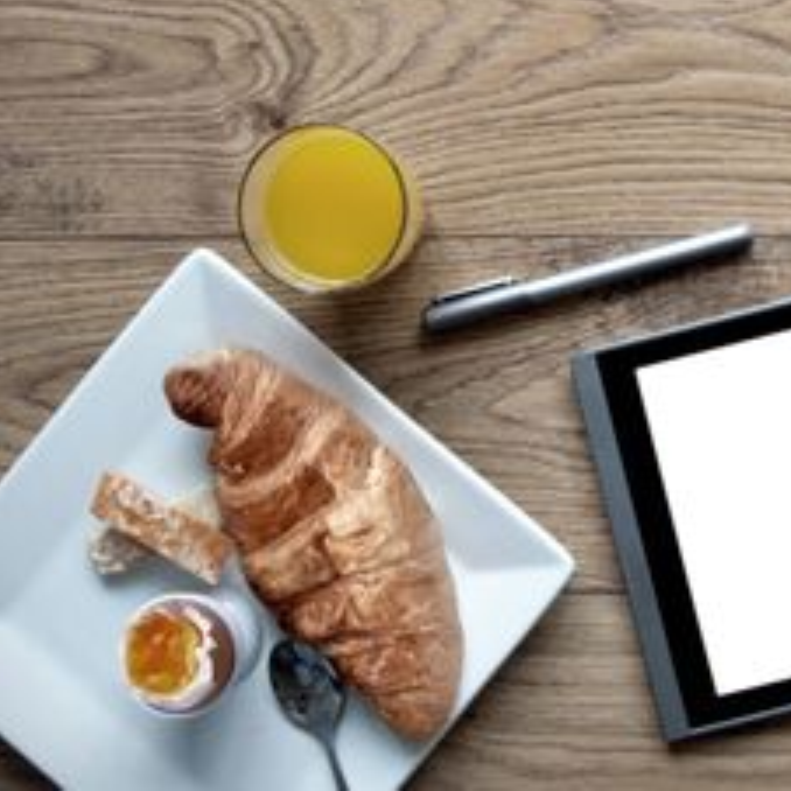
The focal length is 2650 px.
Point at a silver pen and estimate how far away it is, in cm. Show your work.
Position in the image: (579, 278)
Endpoints: (425, 320), (750, 236)
Size in the image = sqrt((750 - 425)^2 + (320 - 236)^2) = 336 px
True size ≈ 13.9 cm
Distance = focal length * true size / size in the image = 2650 * 13.9 / 336 = 109.6 cm
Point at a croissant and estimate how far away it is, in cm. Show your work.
Position in the image: (330, 533)
Endpoints: (215, 351), (446, 719)
Size in the image = sqrt((446 - 215)^2 + (719 - 351)^2) = 434 px
True size ≈ 17.4 cm
Distance = focal length * true size / size in the image = 2650 * 17.4 / 434 = 106.2 cm
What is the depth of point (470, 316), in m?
1.095
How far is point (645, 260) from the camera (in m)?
1.095
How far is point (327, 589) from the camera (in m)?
1.058
